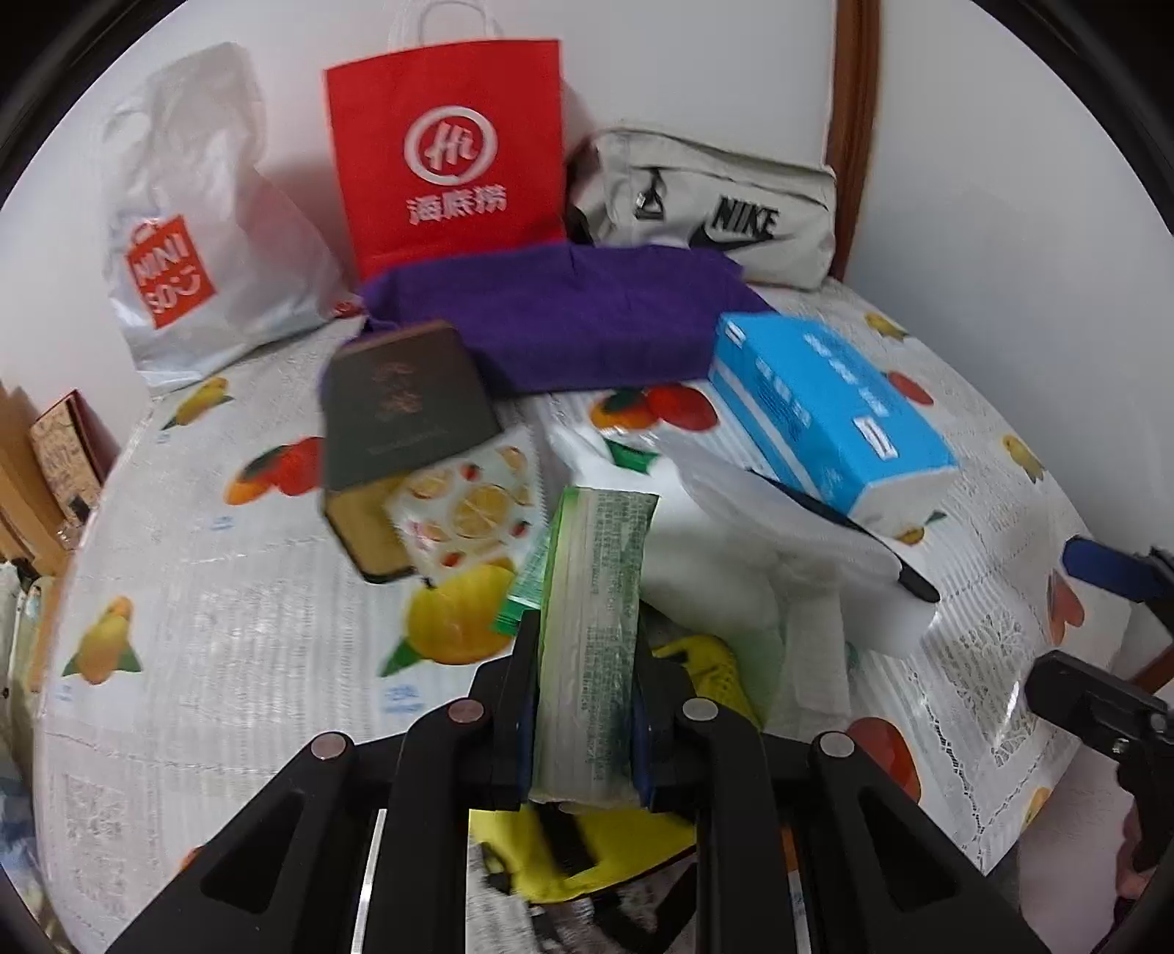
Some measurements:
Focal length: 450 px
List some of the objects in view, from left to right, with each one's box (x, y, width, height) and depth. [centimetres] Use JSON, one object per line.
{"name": "dark brown box", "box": [321, 321, 179, 261], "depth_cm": 18.0}
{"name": "purple cloth", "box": [362, 243, 408, 154], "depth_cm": 35.2}
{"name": "fruit print packet", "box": [385, 424, 161, 159], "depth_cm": 17.9}
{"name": "yellow black bag", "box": [470, 636, 287, 268], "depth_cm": 10.8}
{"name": "white Nike bag", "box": [572, 127, 264, 162], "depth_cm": 39.0}
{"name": "white plastic bag", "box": [643, 434, 294, 224], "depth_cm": 14.3}
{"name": "blue white box", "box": [710, 313, 248, 223], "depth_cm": 19.0}

